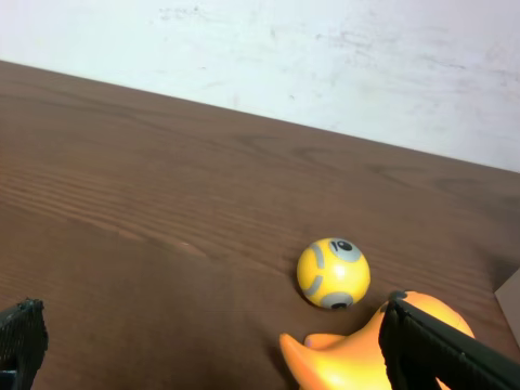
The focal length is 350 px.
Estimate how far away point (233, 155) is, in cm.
49.2
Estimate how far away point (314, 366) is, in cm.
19.8
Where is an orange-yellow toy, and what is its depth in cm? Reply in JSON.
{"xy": [339, 362], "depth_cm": 20.2}
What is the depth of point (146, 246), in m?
0.33
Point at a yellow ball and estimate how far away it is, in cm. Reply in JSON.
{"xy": [332, 264], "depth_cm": 27.3}
